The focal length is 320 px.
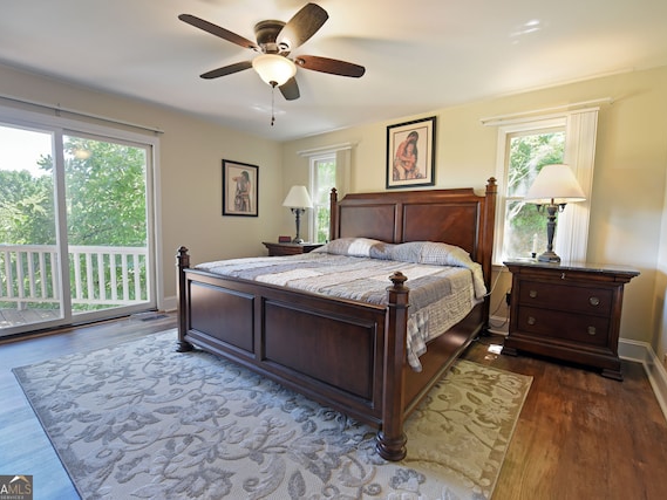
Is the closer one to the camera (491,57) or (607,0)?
(607,0)

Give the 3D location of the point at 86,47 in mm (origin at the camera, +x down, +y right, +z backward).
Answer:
(-1596, -1945, -2496)

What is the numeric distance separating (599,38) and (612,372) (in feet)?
8.10

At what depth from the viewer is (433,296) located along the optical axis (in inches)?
78.4

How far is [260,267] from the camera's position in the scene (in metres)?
2.54

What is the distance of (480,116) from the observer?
342cm

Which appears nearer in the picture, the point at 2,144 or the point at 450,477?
the point at 450,477

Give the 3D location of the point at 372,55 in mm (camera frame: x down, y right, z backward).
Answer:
(-1554, 309, -2537)

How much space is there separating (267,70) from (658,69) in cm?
317

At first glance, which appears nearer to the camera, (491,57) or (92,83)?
(491,57)

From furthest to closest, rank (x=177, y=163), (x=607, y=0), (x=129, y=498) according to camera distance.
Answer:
(x=177, y=163) > (x=607, y=0) > (x=129, y=498)

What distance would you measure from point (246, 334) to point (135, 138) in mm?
2899

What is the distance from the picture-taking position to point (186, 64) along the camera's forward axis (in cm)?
276

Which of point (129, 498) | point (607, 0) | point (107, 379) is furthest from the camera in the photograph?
point (107, 379)

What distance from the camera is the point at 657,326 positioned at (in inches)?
100

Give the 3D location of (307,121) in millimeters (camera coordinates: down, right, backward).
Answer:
(-1717, -343, -4230)

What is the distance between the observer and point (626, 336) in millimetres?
2817

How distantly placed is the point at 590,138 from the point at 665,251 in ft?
3.63

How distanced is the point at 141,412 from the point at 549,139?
160 inches

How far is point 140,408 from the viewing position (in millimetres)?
1947

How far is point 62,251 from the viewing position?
3310 mm

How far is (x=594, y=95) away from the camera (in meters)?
2.86

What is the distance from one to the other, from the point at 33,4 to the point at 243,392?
2.83 meters
